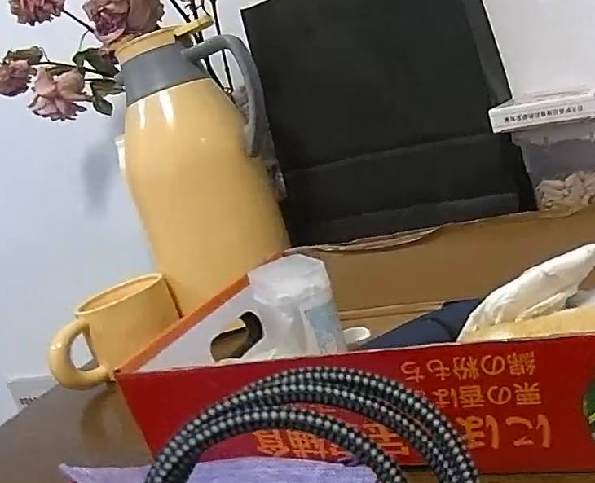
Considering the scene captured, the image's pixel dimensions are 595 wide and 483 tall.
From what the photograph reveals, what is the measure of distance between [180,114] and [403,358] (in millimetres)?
393

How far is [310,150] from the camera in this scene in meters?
0.667

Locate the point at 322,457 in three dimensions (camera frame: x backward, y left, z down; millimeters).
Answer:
(-293, -13, 109)

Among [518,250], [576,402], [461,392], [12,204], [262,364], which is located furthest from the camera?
[12,204]

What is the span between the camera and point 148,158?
22.63 inches

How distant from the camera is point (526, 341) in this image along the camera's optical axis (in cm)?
22.8

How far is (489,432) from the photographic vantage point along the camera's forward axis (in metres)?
0.248

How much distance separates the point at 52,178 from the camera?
1044 mm

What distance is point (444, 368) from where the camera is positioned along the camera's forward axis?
9.75 inches

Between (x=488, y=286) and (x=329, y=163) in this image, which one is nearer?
(x=488, y=286)

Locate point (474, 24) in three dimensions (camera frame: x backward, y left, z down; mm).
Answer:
(-547, -166, -218)

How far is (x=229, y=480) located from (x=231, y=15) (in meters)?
0.648

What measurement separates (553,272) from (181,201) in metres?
0.377

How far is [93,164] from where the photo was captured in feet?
3.232

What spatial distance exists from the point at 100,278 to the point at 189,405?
0.794 m

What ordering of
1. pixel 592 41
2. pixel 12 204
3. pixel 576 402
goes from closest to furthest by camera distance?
1. pixel 576 402
2. pixel 592 41
3. pixel 12 204

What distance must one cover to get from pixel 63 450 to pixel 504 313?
1.152 ft

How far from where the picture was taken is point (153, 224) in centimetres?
59.4

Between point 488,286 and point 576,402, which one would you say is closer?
point 576,402

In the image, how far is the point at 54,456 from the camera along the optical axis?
1.411ft

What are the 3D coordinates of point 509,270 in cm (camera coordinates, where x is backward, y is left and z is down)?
(-44.8, -16.2, 1.7)

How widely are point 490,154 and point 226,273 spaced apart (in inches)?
10.92

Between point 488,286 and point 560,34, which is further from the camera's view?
point 560,34
